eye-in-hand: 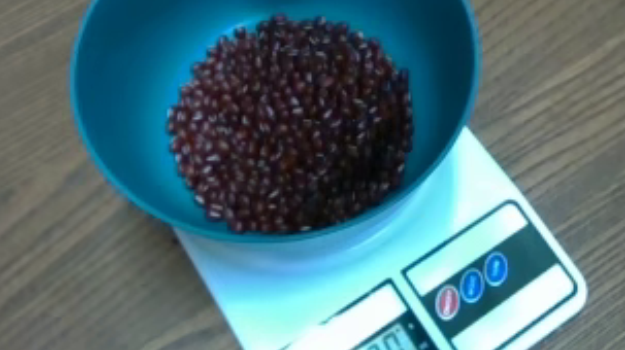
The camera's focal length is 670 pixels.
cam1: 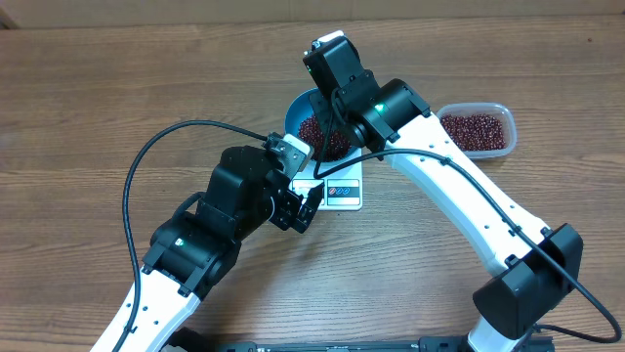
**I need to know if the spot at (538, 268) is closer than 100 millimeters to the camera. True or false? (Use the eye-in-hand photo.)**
false

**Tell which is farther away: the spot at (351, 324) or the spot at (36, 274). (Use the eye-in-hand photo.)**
The spot at (36, 274), I'd say.

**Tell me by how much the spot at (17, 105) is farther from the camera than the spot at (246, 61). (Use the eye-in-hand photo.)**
The gap is 65 millimeters.

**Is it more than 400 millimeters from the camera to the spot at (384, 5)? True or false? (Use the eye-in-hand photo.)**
false

